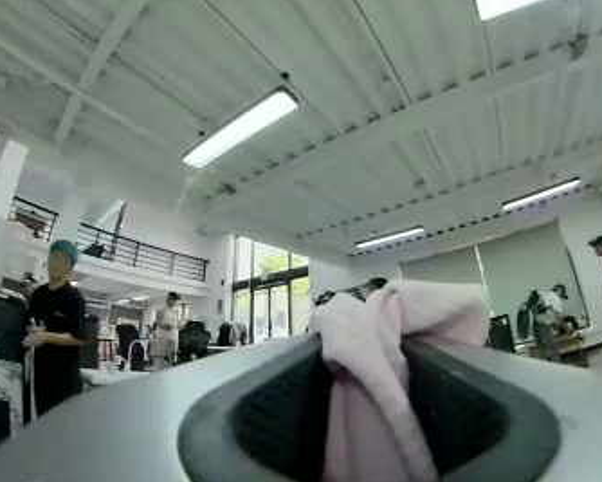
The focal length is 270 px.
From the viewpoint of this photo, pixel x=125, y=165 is 9 ft away.
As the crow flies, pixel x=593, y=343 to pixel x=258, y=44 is 21 ft.
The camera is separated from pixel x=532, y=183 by 10 ft.
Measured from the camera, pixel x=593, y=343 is 10 ft away.
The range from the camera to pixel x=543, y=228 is 13 ft.
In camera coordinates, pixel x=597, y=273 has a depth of 10 ft.
